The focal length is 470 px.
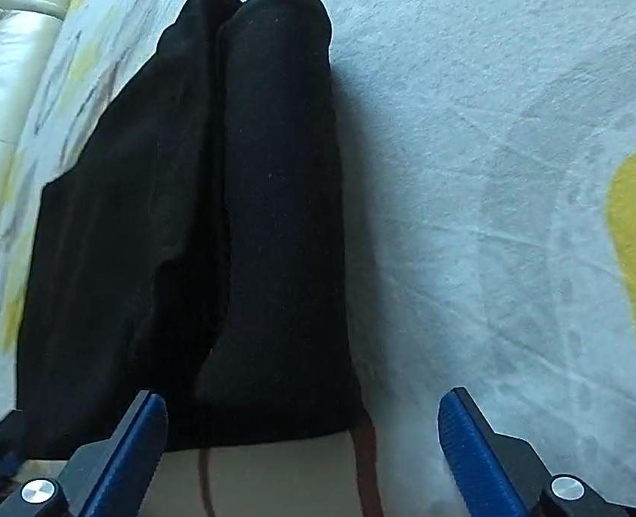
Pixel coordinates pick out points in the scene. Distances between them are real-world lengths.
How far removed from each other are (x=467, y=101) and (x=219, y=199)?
0.079 meters

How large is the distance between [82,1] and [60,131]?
86.4 centimetres

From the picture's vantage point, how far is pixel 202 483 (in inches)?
6.76

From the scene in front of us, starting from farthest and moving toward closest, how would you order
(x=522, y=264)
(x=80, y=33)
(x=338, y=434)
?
1. (x=80, y=33)
2. (x=338, y=434)
3. (x=522, y=264)

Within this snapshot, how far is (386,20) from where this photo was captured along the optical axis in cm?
16.4

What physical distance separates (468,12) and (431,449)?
0.446 ft

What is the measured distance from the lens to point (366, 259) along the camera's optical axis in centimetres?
14.3

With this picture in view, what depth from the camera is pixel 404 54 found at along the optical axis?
15.2 cm

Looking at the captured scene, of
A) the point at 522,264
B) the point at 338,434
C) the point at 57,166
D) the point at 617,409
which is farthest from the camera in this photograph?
the point at 57,166

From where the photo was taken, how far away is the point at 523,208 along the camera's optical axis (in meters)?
0.109

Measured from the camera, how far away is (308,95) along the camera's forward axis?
13.1 centimetres

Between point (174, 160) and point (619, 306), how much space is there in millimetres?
134

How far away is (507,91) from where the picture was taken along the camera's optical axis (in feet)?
0.390

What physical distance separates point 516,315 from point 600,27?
85mm

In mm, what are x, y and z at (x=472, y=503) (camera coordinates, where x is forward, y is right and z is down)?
(82, 32, 50)

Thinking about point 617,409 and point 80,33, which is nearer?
point 617,409

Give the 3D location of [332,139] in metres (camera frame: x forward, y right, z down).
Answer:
(0.132, 0.004, -0.035)

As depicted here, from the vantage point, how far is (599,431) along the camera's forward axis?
3.19 inches

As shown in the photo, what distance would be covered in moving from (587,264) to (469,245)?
33 millimetres

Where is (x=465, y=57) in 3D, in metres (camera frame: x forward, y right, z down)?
(0.132, 0.047, -0.064)

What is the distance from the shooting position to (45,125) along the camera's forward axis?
84.3cm

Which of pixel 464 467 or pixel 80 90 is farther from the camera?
pixel 80 90

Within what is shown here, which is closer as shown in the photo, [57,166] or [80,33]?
[57,166]
